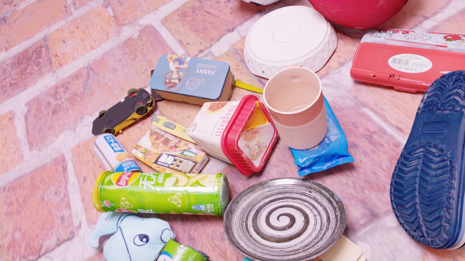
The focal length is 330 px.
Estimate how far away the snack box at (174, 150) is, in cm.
65.2
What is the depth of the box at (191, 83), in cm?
70.3
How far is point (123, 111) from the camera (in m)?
0.73
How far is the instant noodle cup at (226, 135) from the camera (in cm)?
59.2
